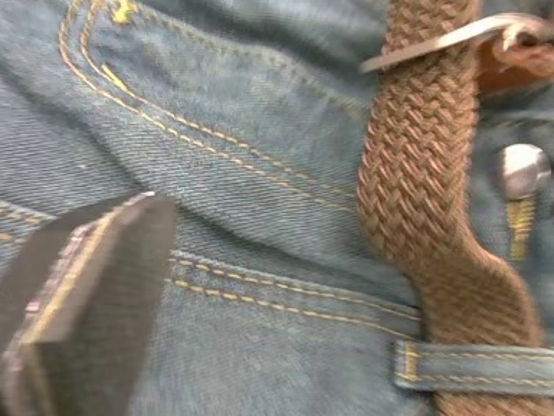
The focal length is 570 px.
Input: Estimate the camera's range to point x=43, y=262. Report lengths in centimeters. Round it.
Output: Approximately 6 centimeters.
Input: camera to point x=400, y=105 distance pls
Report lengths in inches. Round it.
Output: Approximately 6 inches.
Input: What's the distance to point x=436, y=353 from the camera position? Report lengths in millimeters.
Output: Approximately 149 millimeters.
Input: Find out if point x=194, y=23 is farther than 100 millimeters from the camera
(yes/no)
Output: Yes.
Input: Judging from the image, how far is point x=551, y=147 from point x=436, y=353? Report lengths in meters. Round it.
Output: Approximately 0.08 meters.
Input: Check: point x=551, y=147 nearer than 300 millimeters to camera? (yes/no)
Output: Yes.
